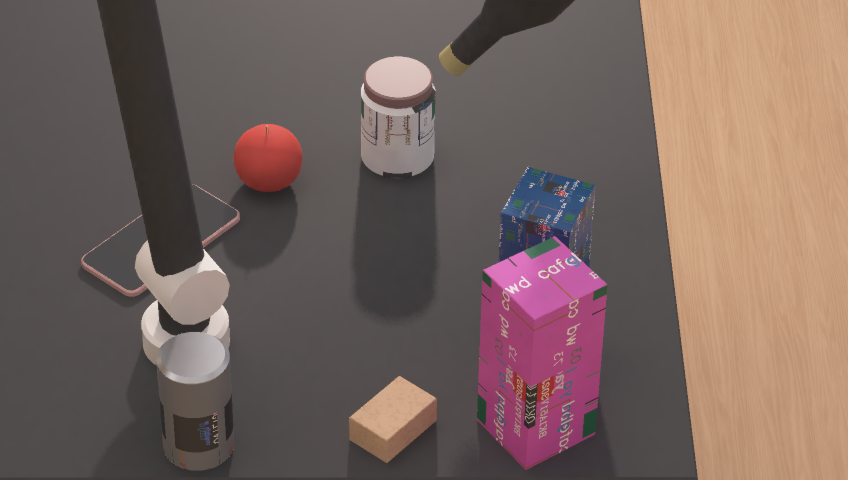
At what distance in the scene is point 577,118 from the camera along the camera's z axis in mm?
2804

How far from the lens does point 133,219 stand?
267.6cm

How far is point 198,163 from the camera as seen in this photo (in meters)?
2.74

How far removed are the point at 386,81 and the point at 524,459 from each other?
462 mm

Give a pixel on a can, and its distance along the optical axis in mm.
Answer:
(195,400), 2353 mm

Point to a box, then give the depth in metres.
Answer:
(540, 351), 2.329 metres

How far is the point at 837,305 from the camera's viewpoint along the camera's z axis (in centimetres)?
381.7

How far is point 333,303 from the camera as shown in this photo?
8.491 ft

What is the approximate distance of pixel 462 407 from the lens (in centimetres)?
248.5

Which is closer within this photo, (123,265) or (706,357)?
(123,265)

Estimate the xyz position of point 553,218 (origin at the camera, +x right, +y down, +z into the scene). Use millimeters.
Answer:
(118, -20, 2395)

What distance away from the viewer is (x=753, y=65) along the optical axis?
4.23 meters

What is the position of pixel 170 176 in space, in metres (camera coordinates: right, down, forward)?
(-0.228, -0.057, 2.358)

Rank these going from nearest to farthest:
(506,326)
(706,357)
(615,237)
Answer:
1. (506,326)
2. (615,237)
3. (706,357)

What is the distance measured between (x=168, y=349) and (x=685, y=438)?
19.38 inches

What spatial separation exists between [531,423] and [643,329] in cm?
22.9

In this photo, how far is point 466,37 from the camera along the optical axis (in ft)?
8.40

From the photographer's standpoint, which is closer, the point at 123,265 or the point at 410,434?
the point at 410,434

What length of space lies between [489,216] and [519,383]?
1.161ft
